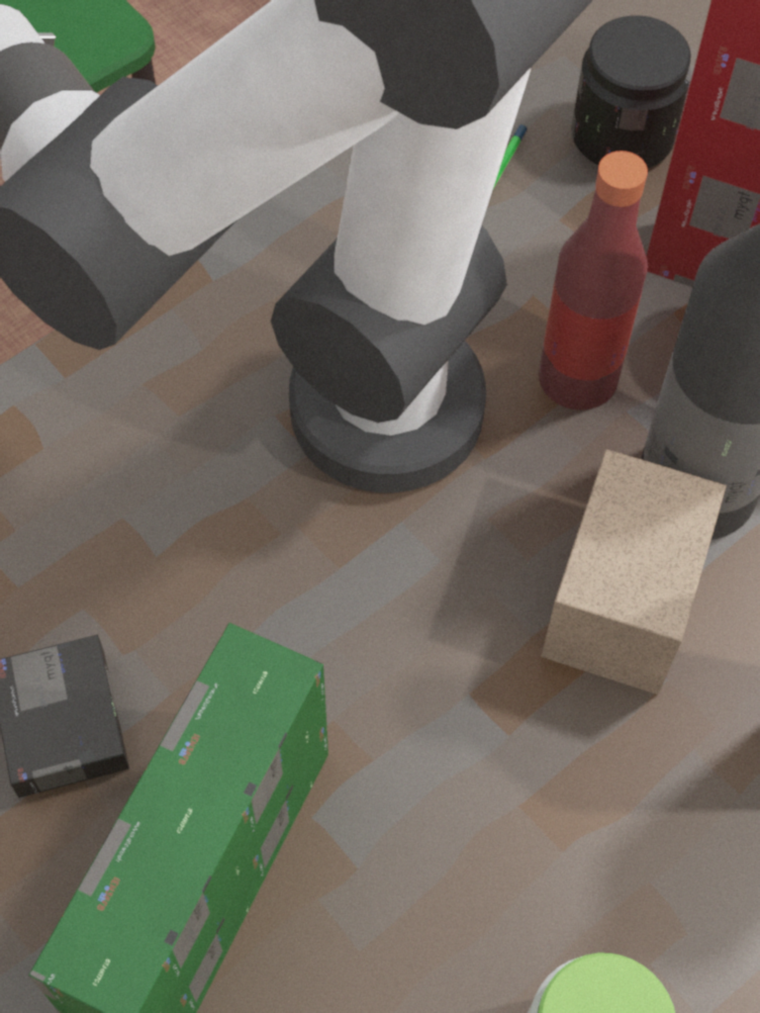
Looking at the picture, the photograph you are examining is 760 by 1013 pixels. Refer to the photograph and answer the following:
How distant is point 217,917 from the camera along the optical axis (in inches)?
35.37

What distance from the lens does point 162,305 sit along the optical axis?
1.21 m

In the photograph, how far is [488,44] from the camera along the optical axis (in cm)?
70.6

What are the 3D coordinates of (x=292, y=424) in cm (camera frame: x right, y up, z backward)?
(-6.4, 5.9, -114.5)

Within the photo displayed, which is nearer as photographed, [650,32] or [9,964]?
[9,964]

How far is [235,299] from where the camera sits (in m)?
1.21

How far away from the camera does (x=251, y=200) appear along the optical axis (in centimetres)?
85.8

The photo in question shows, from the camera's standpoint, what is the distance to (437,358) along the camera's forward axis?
40.05 inches

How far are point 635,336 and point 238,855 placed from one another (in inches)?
20.77

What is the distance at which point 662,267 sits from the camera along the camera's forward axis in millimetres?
1215

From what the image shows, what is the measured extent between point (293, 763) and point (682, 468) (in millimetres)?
329

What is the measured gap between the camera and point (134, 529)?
111.3 cm

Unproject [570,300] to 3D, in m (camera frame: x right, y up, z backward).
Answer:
(0.129, 0.139, -1.062)

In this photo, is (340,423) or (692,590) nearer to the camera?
(692,590)

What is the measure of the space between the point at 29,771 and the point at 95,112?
0.41 m

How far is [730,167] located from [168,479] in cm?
45.4

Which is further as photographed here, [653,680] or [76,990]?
[653,680]
